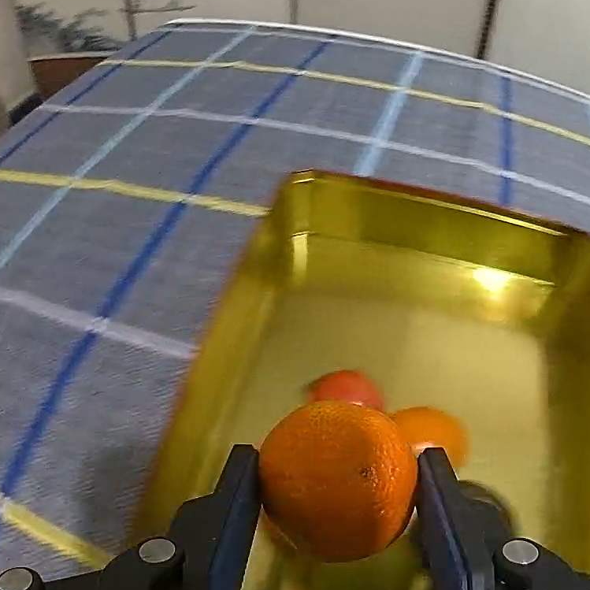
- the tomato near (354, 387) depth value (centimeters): 19.5
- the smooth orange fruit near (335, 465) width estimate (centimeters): 3.5
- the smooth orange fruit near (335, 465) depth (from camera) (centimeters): 10.3
